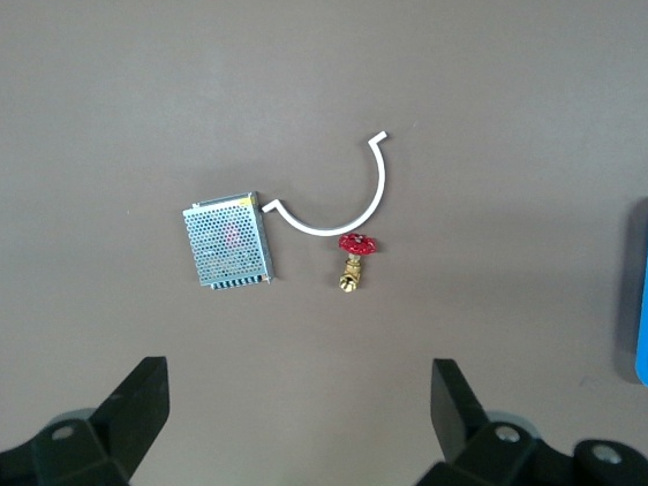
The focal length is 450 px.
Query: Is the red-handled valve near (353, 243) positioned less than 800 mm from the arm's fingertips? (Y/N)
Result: Y
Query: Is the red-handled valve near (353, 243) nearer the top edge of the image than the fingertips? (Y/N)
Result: Y
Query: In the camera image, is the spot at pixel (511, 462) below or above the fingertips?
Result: below
